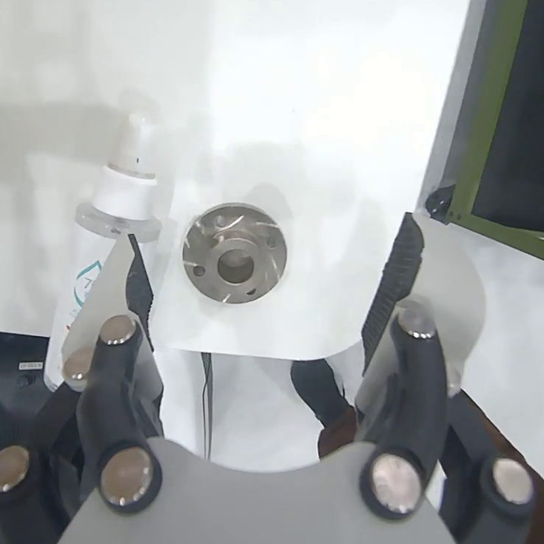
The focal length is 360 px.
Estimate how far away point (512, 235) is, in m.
0.577
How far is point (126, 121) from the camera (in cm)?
15.8
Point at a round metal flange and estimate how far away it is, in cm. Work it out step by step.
Location: (234, 249)
Edges: (183, 253), (286, 253)
Span in pixels = 286 − 183 = 103 px
Physical span ≈ 5.5 cm
Depth = focal length × physical span / span in pixels = 360 × 5.5 / 103 = 19.2 cm
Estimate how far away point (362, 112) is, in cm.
18.2
